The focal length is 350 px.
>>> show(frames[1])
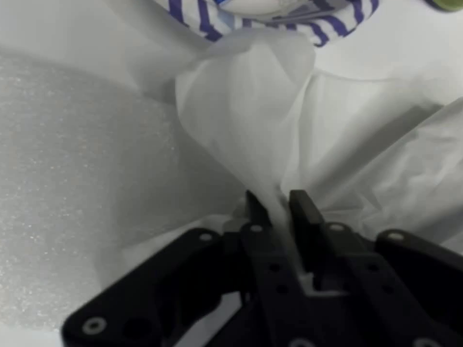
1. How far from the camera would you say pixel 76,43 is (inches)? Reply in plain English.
Depth: 6.5 inches.
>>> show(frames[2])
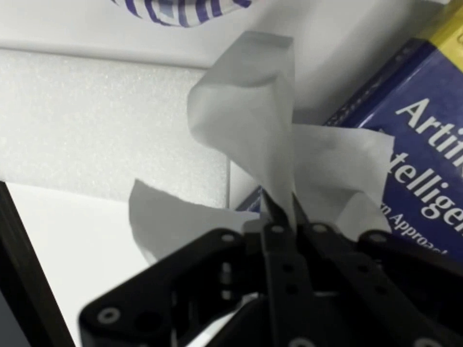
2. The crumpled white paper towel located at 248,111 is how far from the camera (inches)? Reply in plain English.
It's roughly 6.3 inches from the lens.
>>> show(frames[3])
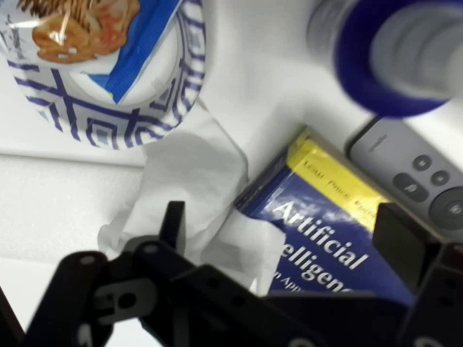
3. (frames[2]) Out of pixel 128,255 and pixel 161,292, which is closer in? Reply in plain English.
Pixel 161,292.
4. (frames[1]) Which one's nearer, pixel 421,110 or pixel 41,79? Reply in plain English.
Pixel 41,79 is in front.
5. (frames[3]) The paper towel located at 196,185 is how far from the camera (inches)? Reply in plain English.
Approximately 11.6 inches.
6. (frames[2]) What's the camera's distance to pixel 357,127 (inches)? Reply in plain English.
Depth: 8.1 inches.
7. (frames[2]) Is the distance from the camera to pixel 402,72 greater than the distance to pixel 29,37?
no
